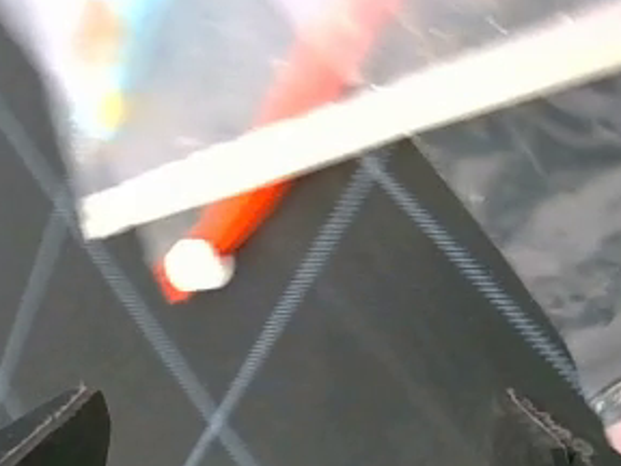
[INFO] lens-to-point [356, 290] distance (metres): 0.221
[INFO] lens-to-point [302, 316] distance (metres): 0.236
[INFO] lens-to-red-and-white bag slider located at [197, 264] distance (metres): 0.252
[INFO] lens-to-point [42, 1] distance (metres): 0.299
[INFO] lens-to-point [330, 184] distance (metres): 0.224
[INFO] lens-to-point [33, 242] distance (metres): 0.335
